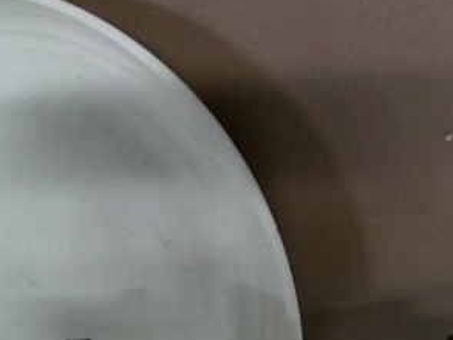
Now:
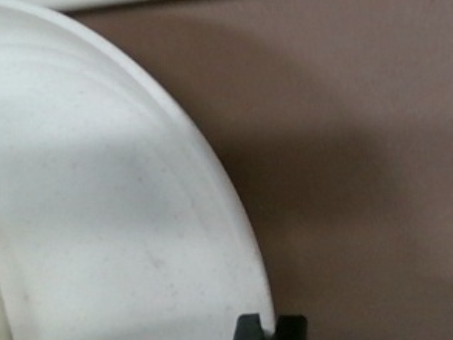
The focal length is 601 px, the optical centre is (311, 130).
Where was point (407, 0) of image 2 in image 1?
out of view
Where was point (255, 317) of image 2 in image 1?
on the gripper
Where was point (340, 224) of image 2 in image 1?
[296, 171]
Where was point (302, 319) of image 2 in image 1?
on the gripper
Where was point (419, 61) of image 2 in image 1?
out of view
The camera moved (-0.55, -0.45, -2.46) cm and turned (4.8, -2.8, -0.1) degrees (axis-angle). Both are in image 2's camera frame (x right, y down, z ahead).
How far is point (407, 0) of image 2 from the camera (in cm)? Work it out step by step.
Match in image 1: out of view, so can't triangulate
Estimated depth: about 18.3 cm
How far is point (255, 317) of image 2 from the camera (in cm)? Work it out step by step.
Match in image 1: it moves with the camera, so can't triangulate
Estimated depth: about 15.7 cm
